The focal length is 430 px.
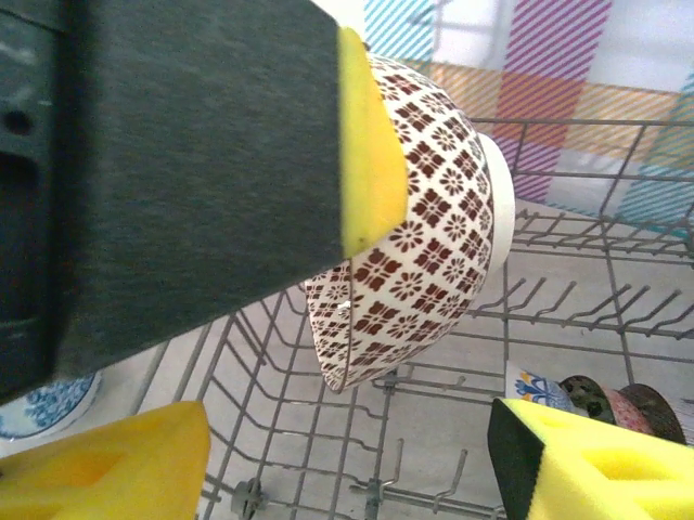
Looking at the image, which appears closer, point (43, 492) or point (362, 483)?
point (43, 492)

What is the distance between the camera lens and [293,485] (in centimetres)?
39.7

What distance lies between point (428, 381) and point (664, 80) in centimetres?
38.5

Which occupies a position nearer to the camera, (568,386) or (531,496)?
(531,496)

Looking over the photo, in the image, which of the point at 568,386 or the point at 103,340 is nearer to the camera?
the point at 103,340

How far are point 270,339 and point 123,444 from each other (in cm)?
43.2

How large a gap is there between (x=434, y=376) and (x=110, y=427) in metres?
0.396

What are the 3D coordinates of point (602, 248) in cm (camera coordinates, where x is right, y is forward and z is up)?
(30.1, 48.9, 1.5)

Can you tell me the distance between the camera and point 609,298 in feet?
1.469

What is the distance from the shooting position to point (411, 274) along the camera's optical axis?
4.15 inches

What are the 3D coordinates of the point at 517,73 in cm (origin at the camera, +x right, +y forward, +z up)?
(20.2, 48.6, 21.7)

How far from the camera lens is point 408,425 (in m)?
0.418

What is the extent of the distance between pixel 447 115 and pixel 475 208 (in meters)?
0.026

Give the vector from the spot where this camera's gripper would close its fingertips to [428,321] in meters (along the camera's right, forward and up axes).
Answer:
(0.023, 0.027, 0.018)

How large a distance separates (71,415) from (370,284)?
478 mm

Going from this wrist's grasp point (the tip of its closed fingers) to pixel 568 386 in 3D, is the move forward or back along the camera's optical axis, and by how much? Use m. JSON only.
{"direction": "forward", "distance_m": 0.245}

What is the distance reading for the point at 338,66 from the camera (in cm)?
6.0

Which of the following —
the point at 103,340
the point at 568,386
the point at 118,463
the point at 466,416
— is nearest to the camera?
the point at 103,340

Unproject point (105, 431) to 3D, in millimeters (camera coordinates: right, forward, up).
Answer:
(-42, 76, -30)

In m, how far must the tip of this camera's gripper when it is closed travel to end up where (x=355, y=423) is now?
0.356

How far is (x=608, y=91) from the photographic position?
456 mm

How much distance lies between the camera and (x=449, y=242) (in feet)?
0.356

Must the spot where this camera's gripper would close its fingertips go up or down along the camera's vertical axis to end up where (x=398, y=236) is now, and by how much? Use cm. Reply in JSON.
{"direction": "up", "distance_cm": 4.1}

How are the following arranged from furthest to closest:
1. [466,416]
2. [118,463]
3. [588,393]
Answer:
[466,416]
[588,393]
[118,463]

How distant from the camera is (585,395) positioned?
12.39 inches

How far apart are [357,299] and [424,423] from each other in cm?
35.6

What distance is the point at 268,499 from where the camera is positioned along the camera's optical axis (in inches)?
14.96
